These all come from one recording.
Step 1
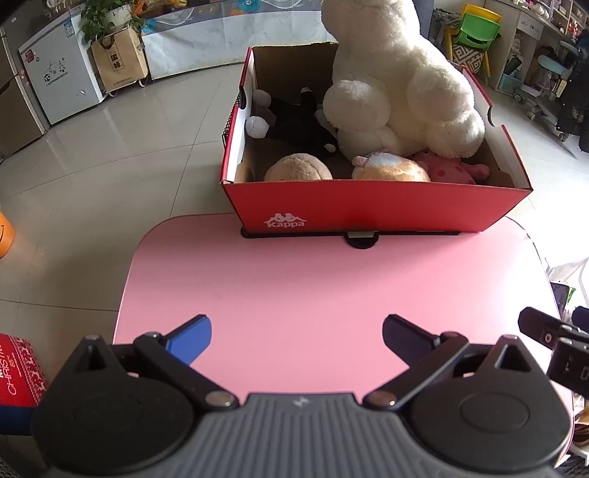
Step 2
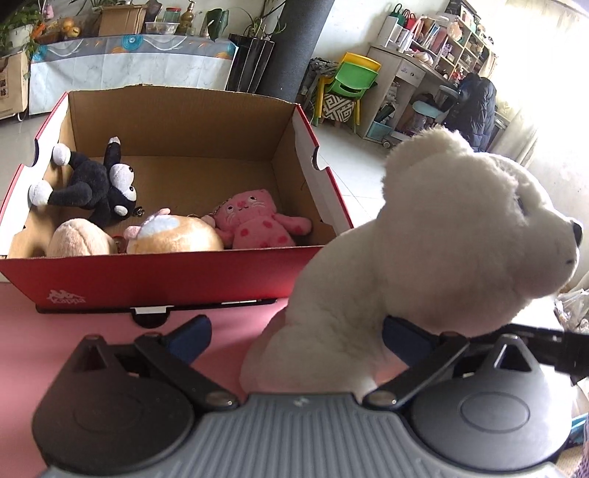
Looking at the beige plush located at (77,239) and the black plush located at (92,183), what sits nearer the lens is the beige plush.
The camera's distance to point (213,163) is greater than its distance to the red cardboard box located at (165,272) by 19cm.
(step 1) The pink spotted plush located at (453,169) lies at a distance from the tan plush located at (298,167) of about 20cm.
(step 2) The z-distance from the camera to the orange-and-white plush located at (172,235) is 22cm.
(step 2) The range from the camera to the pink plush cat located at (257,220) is 30cm.
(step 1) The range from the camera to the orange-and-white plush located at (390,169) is 27cm.
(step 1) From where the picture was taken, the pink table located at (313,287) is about 29cm away.
